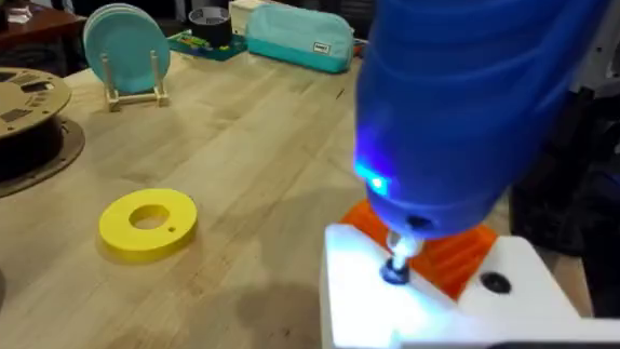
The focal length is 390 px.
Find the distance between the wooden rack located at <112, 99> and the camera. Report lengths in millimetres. Around 572 mm
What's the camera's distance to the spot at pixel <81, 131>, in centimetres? Around 51.7 cm
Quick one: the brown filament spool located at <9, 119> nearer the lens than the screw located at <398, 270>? No
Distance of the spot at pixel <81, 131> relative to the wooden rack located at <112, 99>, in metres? Around 0.077 m
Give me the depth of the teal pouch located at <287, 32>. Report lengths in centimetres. Around 77.7 cm
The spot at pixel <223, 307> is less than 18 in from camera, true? Yes
